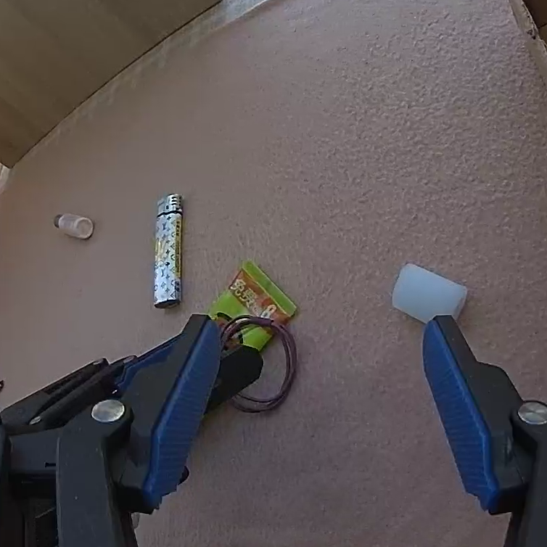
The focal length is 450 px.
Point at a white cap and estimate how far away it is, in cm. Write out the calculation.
Location: (428, 294)
Opposite edges: (394, 283), (460, 311)
Span in pixels = √((460 − 394)² + (311 − 283)²) = 72 px
Real span ≈ 3.1 cm
Depth = focal length × real span / span in pixels = 450 × 3.1 / 72 = 19.4 cm
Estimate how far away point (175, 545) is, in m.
0.21
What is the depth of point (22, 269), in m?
0.48
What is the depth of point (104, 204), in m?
0.39
